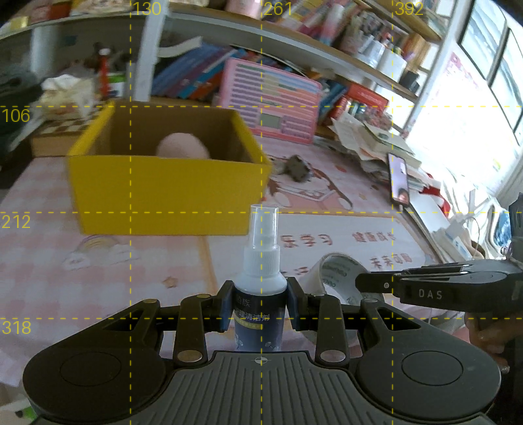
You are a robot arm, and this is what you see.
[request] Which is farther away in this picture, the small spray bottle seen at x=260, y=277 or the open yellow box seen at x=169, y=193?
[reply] open yellow box
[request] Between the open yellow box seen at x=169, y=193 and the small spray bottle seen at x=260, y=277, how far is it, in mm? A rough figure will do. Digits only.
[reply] 185
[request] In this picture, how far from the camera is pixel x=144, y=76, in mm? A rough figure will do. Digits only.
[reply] 489
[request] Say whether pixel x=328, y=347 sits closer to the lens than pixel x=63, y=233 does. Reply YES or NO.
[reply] YES
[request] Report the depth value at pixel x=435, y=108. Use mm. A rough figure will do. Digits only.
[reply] 1096
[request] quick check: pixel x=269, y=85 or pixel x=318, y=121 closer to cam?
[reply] pixel x=269, y=85
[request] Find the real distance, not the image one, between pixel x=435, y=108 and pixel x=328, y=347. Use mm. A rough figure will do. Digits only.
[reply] 1658
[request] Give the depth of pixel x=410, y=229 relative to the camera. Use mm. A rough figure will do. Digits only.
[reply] 549
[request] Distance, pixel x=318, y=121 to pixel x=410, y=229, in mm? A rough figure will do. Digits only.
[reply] 503
